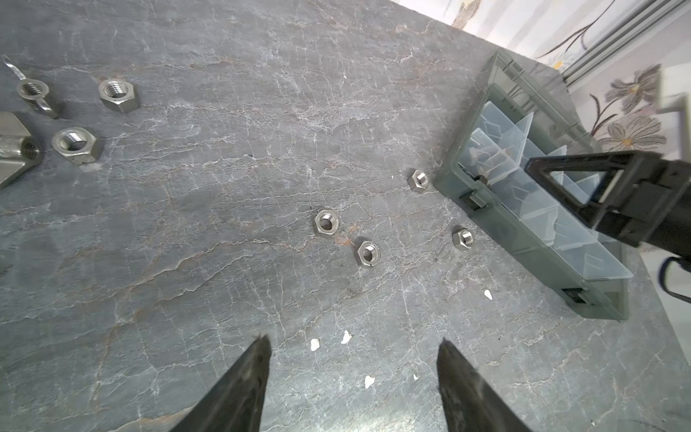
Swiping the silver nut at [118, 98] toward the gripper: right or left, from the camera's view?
Right.
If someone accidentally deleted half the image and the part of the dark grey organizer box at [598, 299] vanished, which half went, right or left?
Right.
